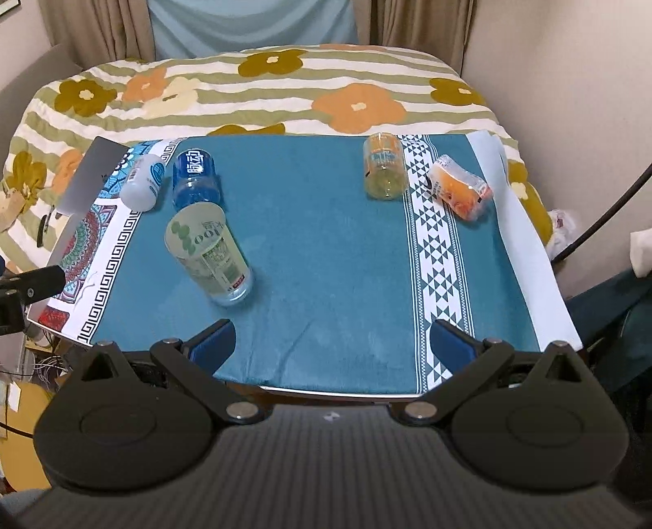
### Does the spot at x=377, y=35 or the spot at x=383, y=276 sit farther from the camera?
spot at x=377, y=35

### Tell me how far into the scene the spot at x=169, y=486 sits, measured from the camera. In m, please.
0.032

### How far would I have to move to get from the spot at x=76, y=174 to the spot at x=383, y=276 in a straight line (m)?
0.805

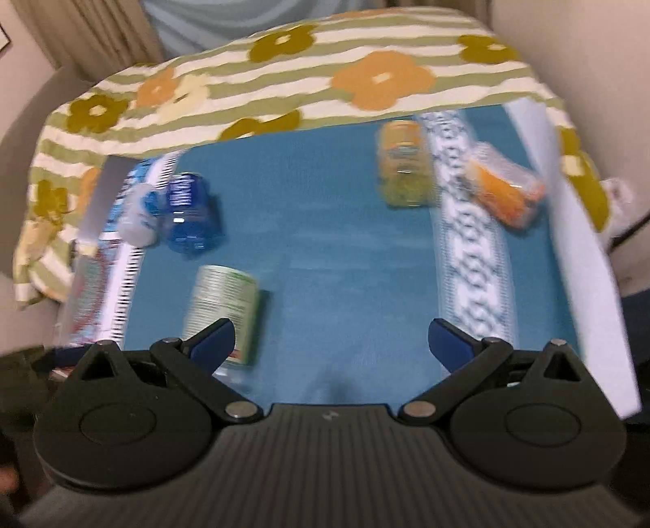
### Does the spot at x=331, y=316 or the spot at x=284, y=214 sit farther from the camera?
spot at x=284, y=214

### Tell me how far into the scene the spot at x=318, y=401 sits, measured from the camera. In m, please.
0.255

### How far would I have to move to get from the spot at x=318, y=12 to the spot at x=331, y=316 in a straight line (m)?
1.534

